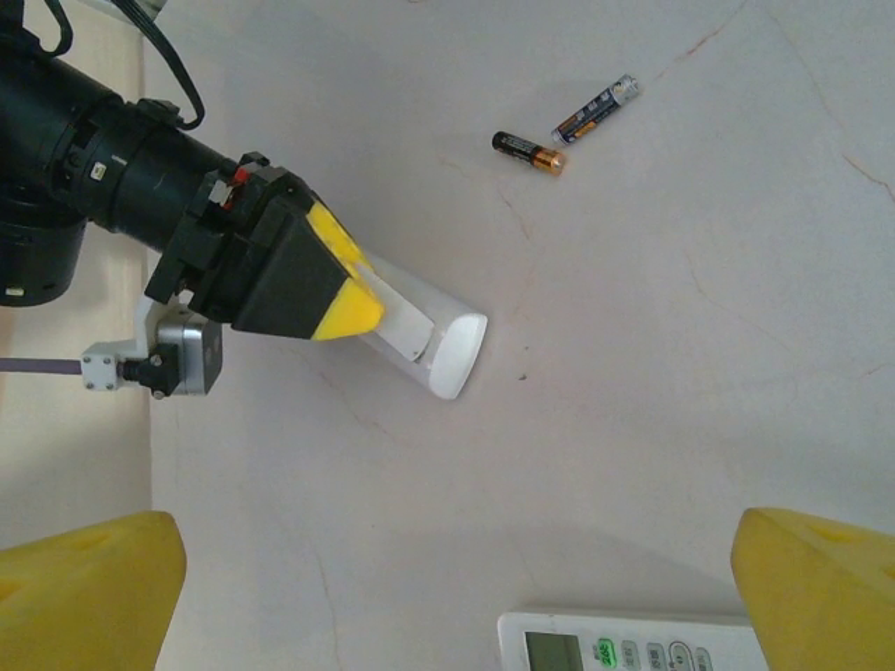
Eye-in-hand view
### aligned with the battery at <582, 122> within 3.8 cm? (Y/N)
N

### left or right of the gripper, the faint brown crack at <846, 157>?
right

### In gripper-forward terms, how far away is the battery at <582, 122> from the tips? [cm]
20.3 cm

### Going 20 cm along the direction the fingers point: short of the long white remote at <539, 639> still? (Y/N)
N

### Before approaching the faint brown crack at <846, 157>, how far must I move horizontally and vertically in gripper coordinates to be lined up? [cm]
right: 13.8 cm and up: 4.5 cm

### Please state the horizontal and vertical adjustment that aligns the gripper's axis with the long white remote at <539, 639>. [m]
right: 0.037 m and down: 0.151 m

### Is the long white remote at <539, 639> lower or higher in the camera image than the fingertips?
lower

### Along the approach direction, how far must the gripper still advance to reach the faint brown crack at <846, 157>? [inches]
5.2 in

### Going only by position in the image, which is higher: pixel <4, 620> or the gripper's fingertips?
the gripper's fingertips

